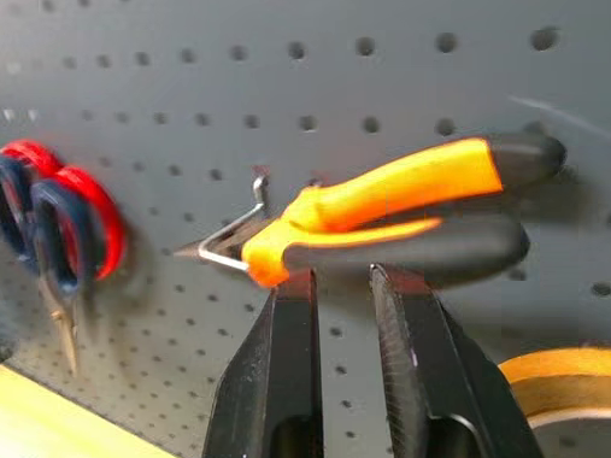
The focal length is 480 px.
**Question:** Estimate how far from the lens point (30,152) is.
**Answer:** 24.9 cm

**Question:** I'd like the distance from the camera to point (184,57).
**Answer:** 17.9 cm

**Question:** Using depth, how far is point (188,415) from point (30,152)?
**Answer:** 20.0 cm

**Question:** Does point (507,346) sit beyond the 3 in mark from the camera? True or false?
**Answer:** true

